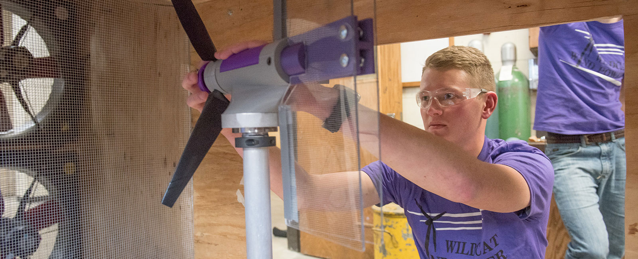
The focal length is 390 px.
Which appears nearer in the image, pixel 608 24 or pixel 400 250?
pixel 608 24

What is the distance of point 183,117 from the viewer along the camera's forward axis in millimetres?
1108

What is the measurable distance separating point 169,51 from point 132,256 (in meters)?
0.54

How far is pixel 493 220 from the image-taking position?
3.14ft

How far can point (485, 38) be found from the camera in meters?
3.00

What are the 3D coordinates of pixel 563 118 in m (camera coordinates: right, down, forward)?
(1.24, -0.06, 1.98)

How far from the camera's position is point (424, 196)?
1.08m

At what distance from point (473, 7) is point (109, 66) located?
854 mm

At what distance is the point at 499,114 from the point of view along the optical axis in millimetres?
2617

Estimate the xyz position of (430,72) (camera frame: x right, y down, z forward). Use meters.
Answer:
(0.33, -0.17, 1.18)

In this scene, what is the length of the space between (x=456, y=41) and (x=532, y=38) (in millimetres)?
651

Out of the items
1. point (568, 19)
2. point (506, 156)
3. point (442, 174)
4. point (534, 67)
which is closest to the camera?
point (442, 174)

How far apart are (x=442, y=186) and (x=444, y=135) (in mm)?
489

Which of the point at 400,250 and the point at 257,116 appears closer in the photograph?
the point at 257,116

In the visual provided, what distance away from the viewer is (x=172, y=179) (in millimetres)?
625

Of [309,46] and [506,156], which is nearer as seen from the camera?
[309,46]

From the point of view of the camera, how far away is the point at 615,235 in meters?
1.87

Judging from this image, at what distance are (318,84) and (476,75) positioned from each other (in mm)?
851

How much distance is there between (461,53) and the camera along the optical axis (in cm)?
115

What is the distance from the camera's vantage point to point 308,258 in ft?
4.62

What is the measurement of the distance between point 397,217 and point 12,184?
184 cm

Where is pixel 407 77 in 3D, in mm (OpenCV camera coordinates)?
(752, -438, 3314)

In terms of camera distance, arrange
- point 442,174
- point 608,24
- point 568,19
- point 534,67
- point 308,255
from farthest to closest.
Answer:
point 534,67 → point 608,24 → point 308,255 → point 568,19 → point 442,174
